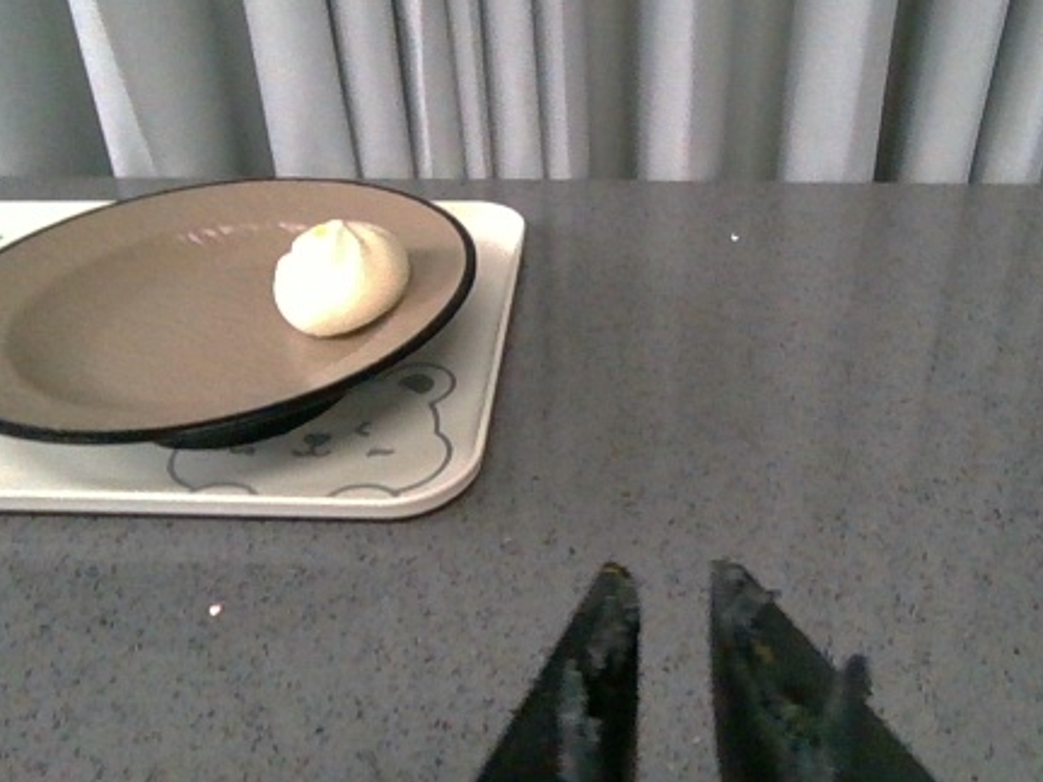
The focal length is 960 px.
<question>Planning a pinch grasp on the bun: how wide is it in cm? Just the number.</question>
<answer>6.1</answer>
